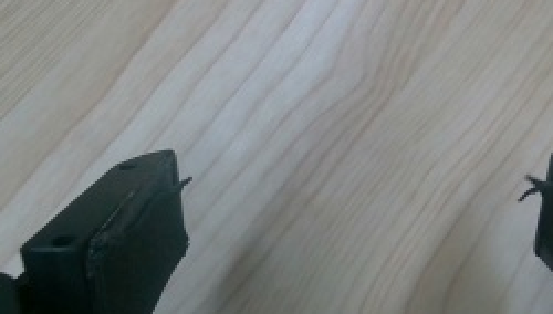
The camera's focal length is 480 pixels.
[request] what is distance of the spot at pixel [509, 138] to the camera
Report lengths in meters. Return JSON.
[reply] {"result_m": 0.13}
[request] Camera-to-spot at pixel [231, 248] range? Report lengths in meters. Return JSON.
[reply] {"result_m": 0.12}
[request] Okay, the spot at pixel [286, 78] versus the spot at pixel [315, 299]: which one's closer to the camera? Return JSON.
[reply] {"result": "spot at pixel [315, 299]"}
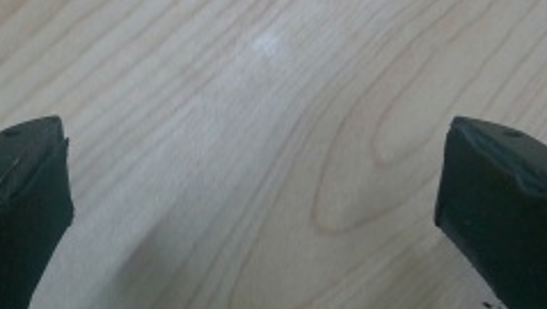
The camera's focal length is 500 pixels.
[request] what is distance of the spot at pixel [163, 246] to the camera
Report lengths in meters. Return JSON.
[reply] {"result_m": 0.12}
[request] Camera-to-spot at pixel [172, 81] range? Report lengths in meters. Return JSON.
[reply] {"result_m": 0.14}
[request] Okay, the spot at pixel [403, 88] versus the spot at pixel [481, 161]: which one's closer to the camera? Return JSON.
[reply] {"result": "spot at pixel [481, 161]"}
